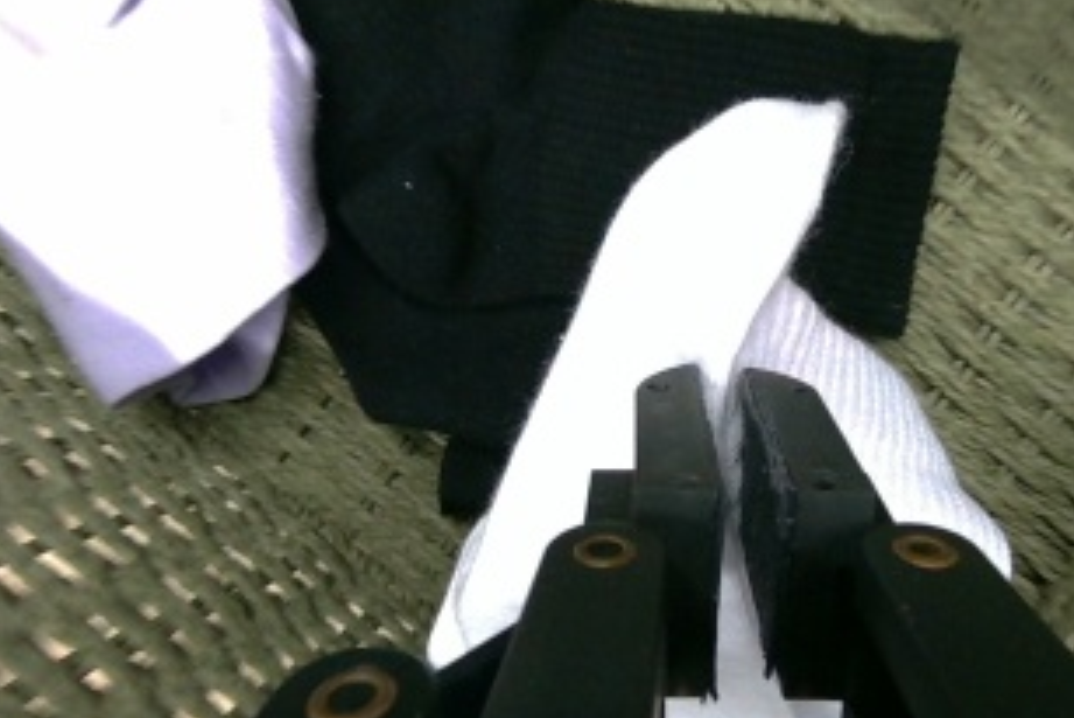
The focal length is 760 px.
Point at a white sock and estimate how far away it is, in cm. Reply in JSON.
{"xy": [127, 152], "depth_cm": 18.0}
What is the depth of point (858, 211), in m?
0.18
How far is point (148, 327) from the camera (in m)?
0.18
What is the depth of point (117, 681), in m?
0.13
